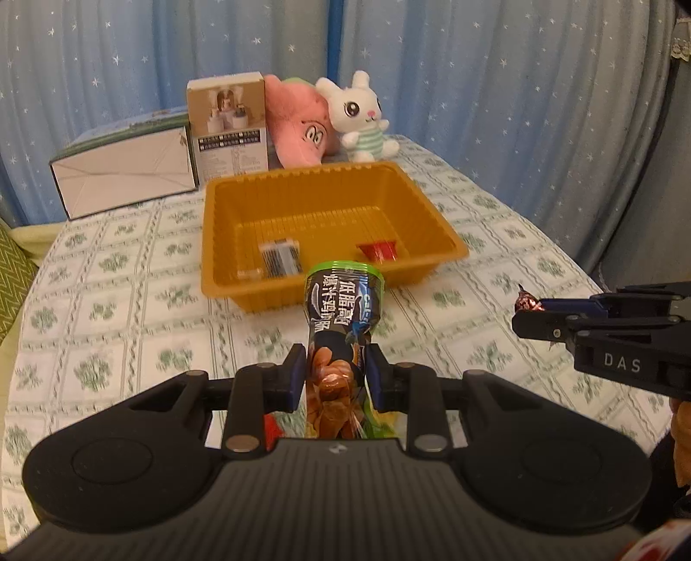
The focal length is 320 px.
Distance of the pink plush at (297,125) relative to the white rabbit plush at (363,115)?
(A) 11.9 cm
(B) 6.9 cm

A

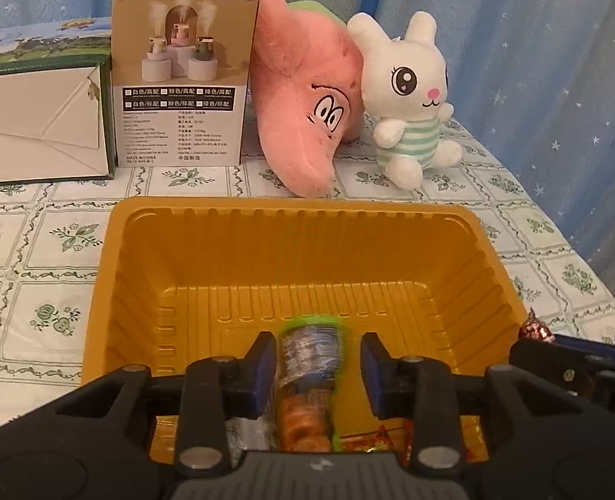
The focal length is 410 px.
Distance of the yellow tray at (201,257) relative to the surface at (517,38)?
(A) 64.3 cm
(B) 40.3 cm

A

